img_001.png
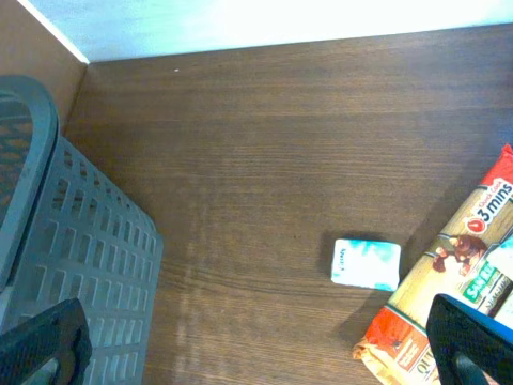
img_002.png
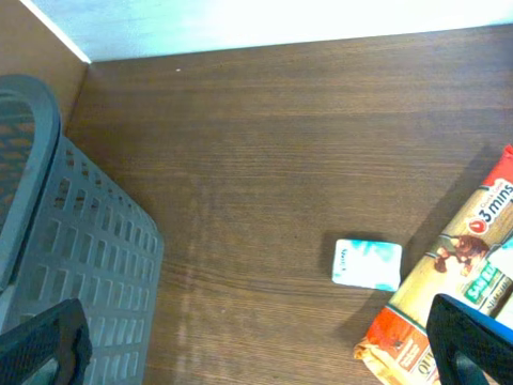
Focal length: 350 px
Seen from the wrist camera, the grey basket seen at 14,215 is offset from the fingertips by 16.6 cm to the left.
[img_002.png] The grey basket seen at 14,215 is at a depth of 23.3 cm.
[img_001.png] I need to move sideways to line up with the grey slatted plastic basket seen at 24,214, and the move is 15.8 cm to the left.
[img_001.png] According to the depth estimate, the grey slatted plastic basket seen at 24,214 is 23.1 cm from the camera.
